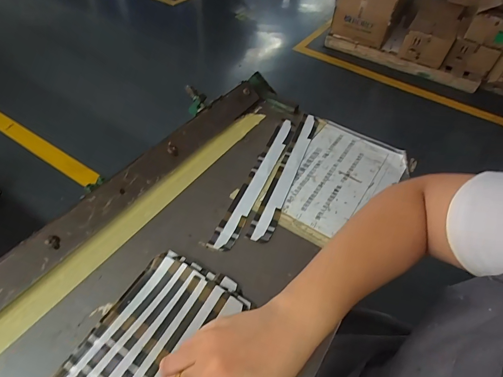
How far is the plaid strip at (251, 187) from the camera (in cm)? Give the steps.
Edge pixels: (291, 121), (216, 249)
True span: about 21.3 cm
Span in the image = sqrt((291 - 216)^2 + (249 - 121)^2) = 148 px
Focal length: about 320 px
Distance from the camera = focal length * true span / span in the image = 320 * 21.3 / 148 = 46.1 cm
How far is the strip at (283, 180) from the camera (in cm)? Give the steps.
Edge pixels: (309, 114), (257, 241)
True span: about 20.0 cm
Span in the image = sqrt((309 - 257)^2 + (241 - 114)^2) = 137 px
Distance from the camera = focal length * true span / span in the image = 320 * 20.0 / 137 = 46.7 cm
